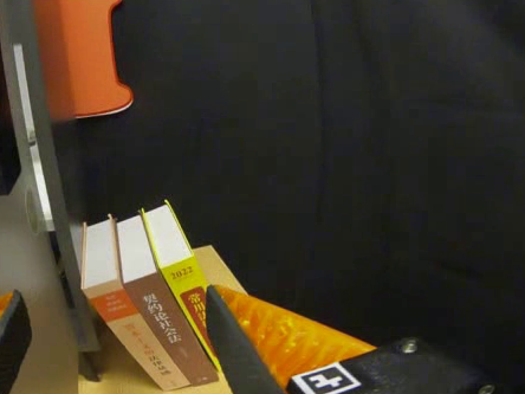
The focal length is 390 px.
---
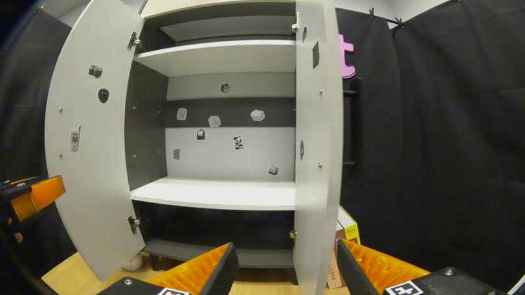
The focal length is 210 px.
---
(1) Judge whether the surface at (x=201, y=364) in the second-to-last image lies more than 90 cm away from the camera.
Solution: no
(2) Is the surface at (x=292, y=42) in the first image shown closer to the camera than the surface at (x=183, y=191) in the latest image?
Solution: no
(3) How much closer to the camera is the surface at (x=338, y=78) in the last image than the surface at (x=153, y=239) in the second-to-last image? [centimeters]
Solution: 20.2 cm
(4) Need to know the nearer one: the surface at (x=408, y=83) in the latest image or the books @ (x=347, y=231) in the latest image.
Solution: the books @ (x=347, y=231) in the latest image
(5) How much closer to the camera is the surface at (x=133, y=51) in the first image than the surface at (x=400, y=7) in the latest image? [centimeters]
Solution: 27.8 cm
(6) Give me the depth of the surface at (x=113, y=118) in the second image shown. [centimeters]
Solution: around 46.3 cm
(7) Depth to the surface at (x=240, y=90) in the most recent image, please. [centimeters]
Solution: around 77.5 cm
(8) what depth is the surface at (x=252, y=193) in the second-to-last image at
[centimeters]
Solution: around 92.9 cm
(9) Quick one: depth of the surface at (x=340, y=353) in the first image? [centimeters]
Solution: around 11.6 cm
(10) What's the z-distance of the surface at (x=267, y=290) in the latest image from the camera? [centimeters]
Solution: around 47.0 cm
